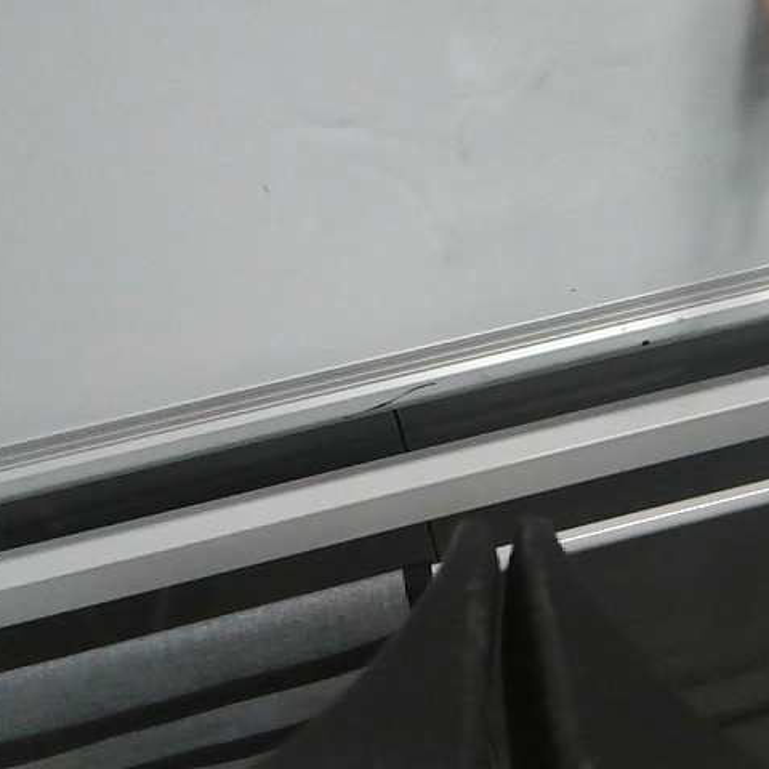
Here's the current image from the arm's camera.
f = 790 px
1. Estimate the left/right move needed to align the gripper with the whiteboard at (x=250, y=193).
0.064 metres to the left
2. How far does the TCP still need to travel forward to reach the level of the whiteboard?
approx. 0.112 metres
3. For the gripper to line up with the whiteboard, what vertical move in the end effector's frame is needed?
0.038 metres up
